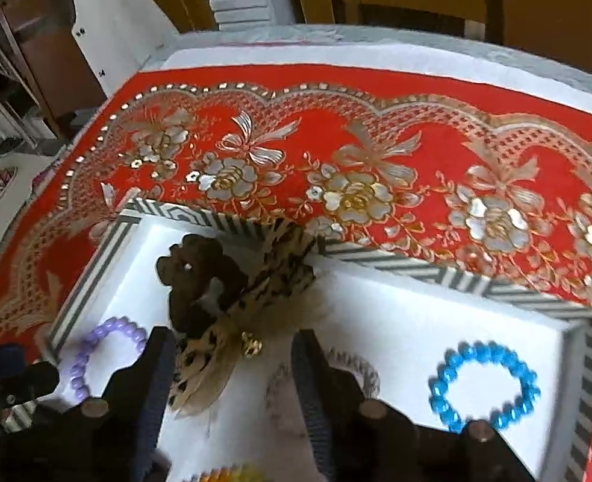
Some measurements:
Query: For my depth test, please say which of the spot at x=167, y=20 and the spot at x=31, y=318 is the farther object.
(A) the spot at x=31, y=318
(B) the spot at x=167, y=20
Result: B
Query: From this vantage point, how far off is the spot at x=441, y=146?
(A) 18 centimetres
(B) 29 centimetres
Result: B
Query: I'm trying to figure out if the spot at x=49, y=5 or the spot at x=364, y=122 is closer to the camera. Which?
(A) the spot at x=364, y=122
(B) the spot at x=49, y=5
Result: A
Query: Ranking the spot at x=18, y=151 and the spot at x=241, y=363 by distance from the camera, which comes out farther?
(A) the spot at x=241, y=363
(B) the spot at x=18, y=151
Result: B
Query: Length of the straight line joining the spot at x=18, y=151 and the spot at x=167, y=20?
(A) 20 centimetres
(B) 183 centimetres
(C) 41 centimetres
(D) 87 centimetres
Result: B
